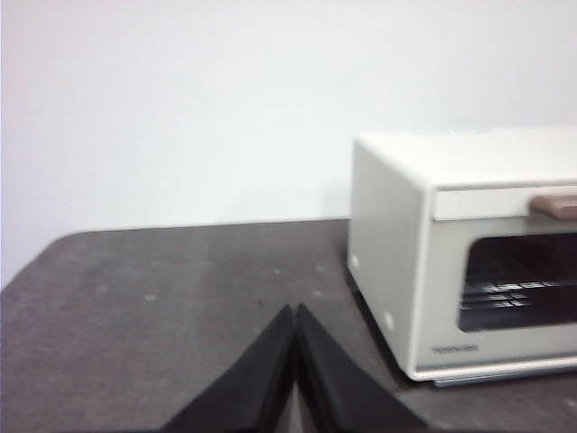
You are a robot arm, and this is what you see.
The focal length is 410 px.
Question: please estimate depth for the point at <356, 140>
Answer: That's 477 millimeters.

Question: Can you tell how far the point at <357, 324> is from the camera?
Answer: Somewhere near 480 millimeters.

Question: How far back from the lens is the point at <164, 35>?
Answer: The camera is 653 millimeters from the point at <164, 35>.

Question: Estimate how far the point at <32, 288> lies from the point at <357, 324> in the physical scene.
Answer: 442 millimeters

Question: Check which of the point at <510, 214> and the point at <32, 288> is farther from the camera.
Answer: It's the point at <32, 288>.

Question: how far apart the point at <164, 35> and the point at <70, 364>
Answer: Straight line: 497 millimeters.

